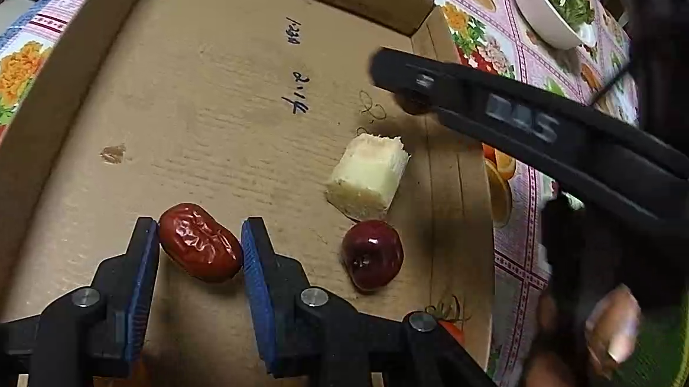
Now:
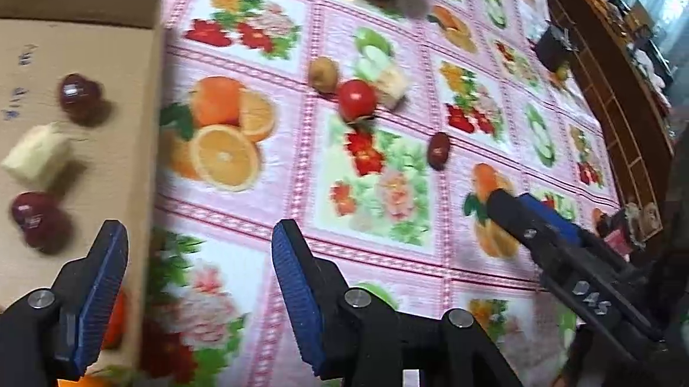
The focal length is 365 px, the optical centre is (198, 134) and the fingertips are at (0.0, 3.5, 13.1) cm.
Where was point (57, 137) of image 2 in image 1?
[402, 156]
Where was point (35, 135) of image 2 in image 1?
[376, 150]
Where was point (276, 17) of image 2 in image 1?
[496, 52]
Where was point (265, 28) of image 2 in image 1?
[492, 61]
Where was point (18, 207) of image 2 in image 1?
[366, 240]
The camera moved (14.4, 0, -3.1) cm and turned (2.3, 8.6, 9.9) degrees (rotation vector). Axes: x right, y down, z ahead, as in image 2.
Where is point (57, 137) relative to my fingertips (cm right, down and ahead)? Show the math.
Same point in image 1: (402, 156)
Lens distortion: too large to triangulate
Depth ≈ 18.6 cm
Right of the camera ≈ -7.6 cm
Down from the camera ≈ 0.2 cm
Offset = (right, down, depth) - fingertips = (-7.6, 0.2, 18.6) - (0.0, 3.5, 13.1) = (-7.6, -3.3, 5.5) cm
Between the fingers? no
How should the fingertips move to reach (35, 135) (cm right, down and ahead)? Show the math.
Same point in image 1: (376, 150)
Lens distortion: too large to triangulate
Depth ≈ 18.4 cm
Right of the camera ≈ -8.9 cm
Down from the camera ≈ 0.1 cm
Offset = (right, down, depth) - fingertips = (-8.9, 0.1, 18.4) - (0.0, 3.5, 13.1) = (-8.9, -3.4, 5.3) cm
Between the fingers? no
